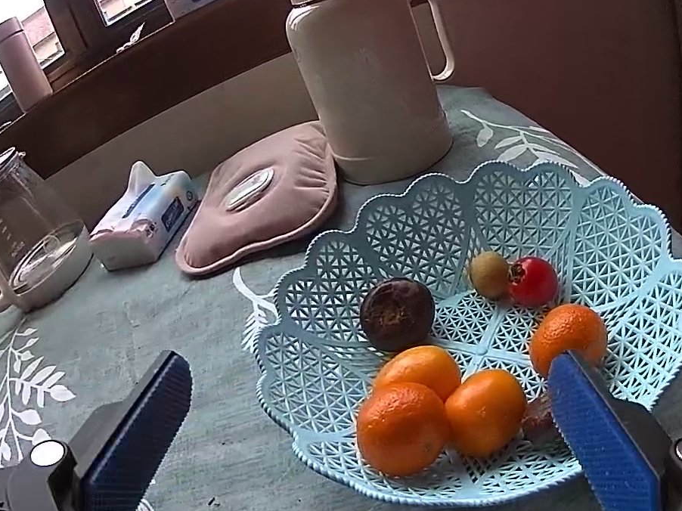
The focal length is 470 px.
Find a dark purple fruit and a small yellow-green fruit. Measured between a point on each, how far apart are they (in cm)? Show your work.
Dark purple fruit: pixel (395, 313), depth ≈ 25.7 cm
Small yellow-green fruit: pixel (490, 274), depth ≈ 26.3 cm
Gap in the image plane ≈ 5.9 cm
Depth gap = 26.3 - 25.7 = 0.6 cm
Straight-line distance = √(gap in the image plane² + depth gap²) = √(5.9² + 0.6²) = 5.9 cm
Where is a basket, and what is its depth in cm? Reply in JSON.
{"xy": [636, 217], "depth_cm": 21.5}
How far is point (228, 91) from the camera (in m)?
0.646
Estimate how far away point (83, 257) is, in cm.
54.4
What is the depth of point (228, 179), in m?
0.498
